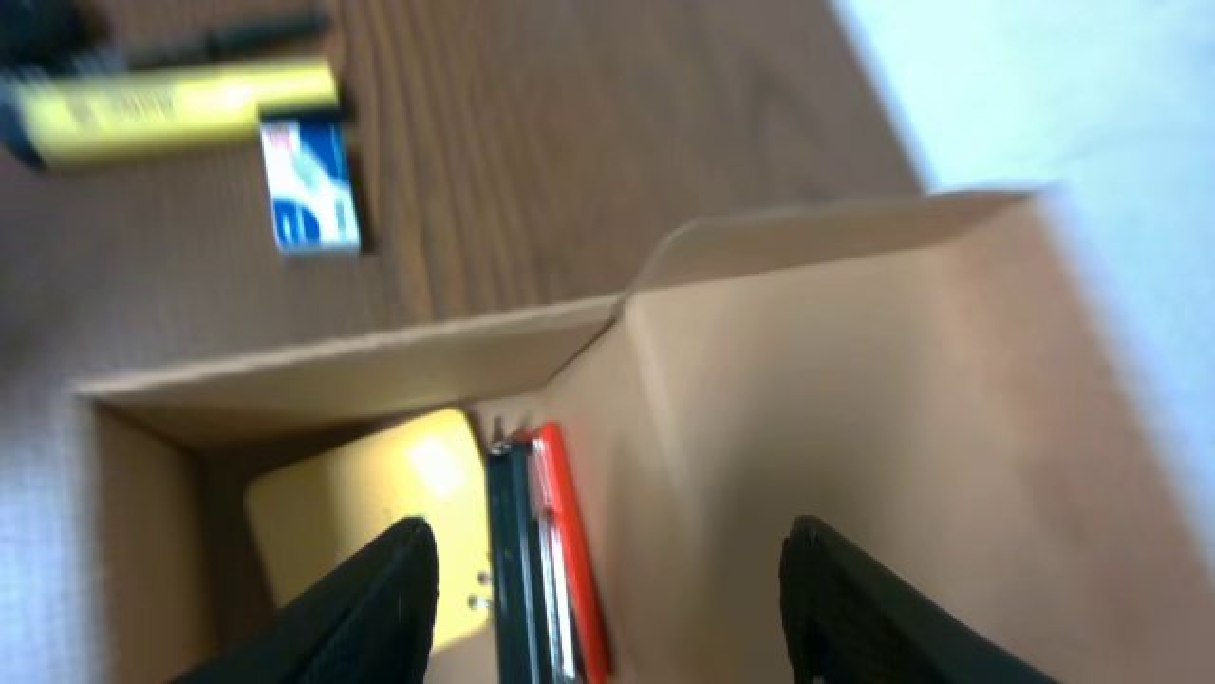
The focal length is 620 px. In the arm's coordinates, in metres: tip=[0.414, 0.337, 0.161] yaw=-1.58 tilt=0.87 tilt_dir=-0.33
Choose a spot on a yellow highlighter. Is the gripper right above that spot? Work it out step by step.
Yellow highlighter: at (90, 120)
Where the gripper would land: (461, 577)
Error right in the image ≈ -0.151 m
Error up in the image ≈ 0.155 m
Image right, in the arm's axes = (cos(yaw), sin(yaw)) = (cos(-1.58), sin(-1.58)) = (-0.009, -1.000)
Image up, in the arm's axes = (-sin(yaw), cos(yaw)) = (1.000, -0.009)
Move = error right · image right + error up · image up = -0.151 · (-0.009, -1.000) + 0.155 · (1.000, -0.009) = (0.156, 0.150) m
Target = tip + move = (0.414, 0.337) + (0.156, 0.150) = (0.570, 0.487) m
Length of the move = √(0.156² + 0.150²) = 0.216 m
Lined up (within 0.02 m)? 0.216 ≥ 0.02, so no
